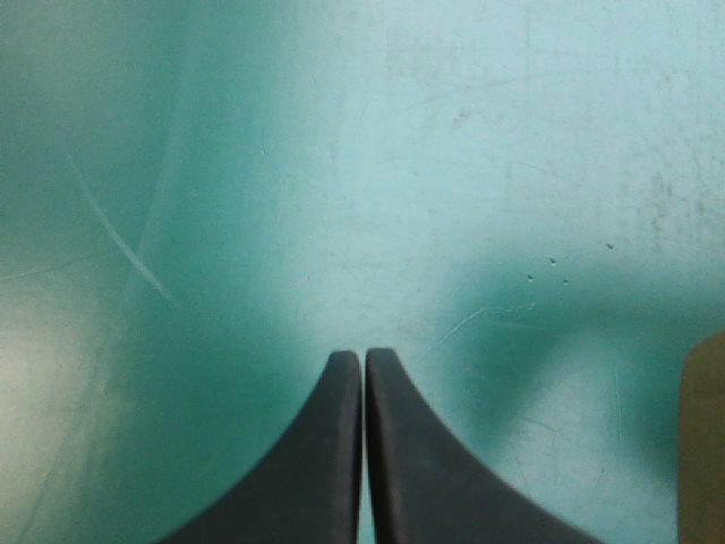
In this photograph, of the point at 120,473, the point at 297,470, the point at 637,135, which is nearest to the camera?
the point at 297,470

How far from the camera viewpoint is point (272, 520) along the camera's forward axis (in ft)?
0.203

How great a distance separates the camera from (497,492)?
68 mm

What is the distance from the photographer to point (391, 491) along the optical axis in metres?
0.069

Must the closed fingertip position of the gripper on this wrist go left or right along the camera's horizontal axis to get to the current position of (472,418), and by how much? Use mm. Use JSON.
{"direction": "right", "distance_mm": 48}

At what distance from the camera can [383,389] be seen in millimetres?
96

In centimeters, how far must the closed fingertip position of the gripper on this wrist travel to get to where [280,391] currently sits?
11.7

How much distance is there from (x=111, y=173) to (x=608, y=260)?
223 millimetres

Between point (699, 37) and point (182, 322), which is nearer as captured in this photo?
point (182, 322)

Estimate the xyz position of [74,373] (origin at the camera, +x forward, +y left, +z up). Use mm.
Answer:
(217, 109, -50)

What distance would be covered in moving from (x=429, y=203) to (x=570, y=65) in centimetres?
10.1

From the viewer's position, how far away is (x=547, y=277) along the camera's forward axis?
25.7 cm

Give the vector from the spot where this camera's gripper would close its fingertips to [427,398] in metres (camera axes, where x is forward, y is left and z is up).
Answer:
(0.119, -0.028, -0.034)

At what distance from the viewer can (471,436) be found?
0.240 m

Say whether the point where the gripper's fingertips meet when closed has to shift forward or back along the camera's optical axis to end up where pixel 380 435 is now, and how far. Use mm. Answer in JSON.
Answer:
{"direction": "back", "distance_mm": 34}

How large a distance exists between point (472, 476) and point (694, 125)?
27.5 centimetres

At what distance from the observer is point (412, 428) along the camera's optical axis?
0.084 meters

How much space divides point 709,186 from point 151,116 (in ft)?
0.866

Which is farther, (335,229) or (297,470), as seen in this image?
(335,229)

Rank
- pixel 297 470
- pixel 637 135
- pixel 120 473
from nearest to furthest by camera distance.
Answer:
1. pixel 297 470
2. pixel 120 473
3. pixel 637 135

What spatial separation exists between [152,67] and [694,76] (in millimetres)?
262

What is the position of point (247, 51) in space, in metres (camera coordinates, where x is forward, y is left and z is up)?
(0.248, 0.049, 0.085)

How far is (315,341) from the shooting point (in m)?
0.234

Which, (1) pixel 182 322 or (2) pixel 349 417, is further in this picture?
(1) pixel 182 322

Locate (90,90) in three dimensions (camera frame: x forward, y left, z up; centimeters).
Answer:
(23.3, 11.0, 6.4)

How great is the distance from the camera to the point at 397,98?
0.257 meters
